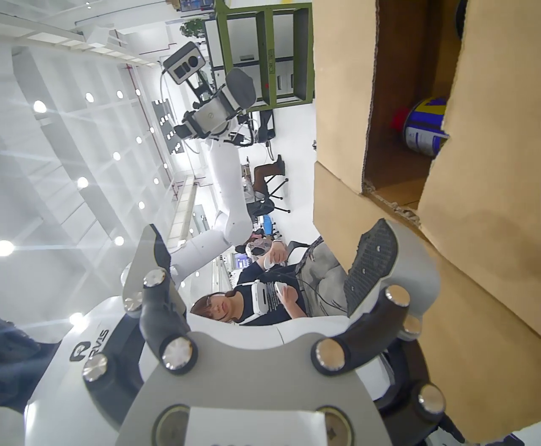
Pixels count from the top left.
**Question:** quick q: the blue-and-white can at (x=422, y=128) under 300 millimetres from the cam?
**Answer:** Yes.

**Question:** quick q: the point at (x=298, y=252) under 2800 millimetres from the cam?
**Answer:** Yes.

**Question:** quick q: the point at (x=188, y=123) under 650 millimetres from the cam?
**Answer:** Yes.

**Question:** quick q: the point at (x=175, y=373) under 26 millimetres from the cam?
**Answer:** No.

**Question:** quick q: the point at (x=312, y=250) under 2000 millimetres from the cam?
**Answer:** Yes.

